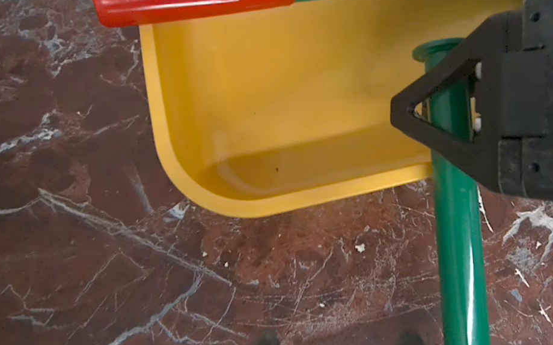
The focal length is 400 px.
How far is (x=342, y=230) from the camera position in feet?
0.907

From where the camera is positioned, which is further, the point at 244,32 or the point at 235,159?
the point at 244,32

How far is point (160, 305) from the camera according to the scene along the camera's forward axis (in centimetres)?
27.3

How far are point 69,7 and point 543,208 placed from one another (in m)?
0.387

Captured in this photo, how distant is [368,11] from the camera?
12.34 inches

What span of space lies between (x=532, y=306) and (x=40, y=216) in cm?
32.6

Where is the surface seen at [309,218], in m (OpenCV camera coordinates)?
(0.024, 0.028, 0.280)

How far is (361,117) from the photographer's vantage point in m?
0.291

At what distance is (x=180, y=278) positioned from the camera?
0.905 feet

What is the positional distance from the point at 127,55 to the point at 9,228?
131 millimetres

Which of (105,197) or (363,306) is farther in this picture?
(105,197)

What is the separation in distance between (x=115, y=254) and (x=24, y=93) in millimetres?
133

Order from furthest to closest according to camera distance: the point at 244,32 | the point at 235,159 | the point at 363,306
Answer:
the point at 244,32 → the point at 235,159 → the point at 363,306

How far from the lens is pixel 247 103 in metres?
0.299

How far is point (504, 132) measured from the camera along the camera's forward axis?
0.139 meters

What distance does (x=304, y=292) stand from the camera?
268 mm

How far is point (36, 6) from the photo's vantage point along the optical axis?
33.6 centimetres

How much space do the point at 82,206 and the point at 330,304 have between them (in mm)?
173

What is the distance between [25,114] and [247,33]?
16.4 cm

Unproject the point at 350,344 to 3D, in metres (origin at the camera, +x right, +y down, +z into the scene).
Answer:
(0.048, 0.098, 0.258)

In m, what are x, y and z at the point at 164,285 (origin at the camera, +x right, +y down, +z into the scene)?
(-0.066, 0.064, 0.276)

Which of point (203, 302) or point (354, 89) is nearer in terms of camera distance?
point (203, 302)

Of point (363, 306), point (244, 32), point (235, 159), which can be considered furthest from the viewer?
point (244, 32)
